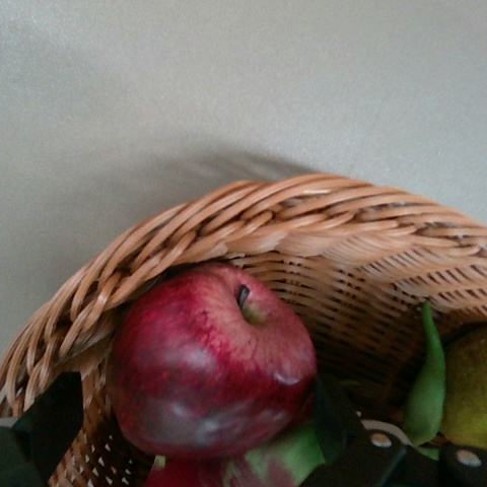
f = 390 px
**Question:** how much do i slide the jaws over and up or down so they're lined up on the apple
(in cm)
**Answer:** I'd say 0.7 cm to the right and 2.7 cm up.

**Question:** Estimate depth: the apple. (in cm)
**Answer:** About 13.0 cm.

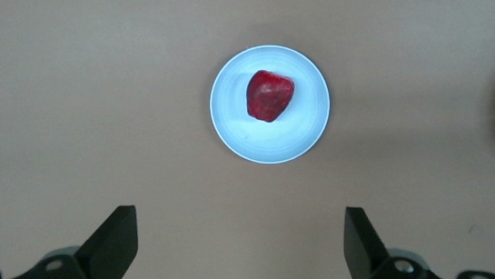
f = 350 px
**Question:** how much do i slide the jaws over and up or down so they're lined up on the apple
(in cm)
**Answer:** I'd say 2.1 cm to the right and 2.9 cm up.

**Question:** Estimate depth: the apple. (in cm)
**Answer:** About 54.0 cm.

